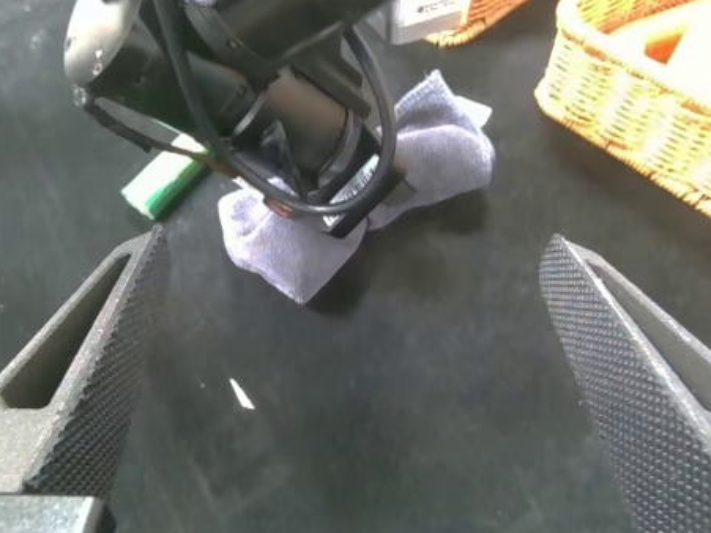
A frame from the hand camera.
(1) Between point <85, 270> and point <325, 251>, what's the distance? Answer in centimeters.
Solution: I get 17.5 cm.
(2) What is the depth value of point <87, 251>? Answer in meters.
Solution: 0.346 m or so.
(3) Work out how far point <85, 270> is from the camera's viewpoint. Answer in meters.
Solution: Approximately 0.339 m.
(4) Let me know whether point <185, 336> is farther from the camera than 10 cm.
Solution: Yes
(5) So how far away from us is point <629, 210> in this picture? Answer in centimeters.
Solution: The camera is 32.0 cm from point <629, 210>.
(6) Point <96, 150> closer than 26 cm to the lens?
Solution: No
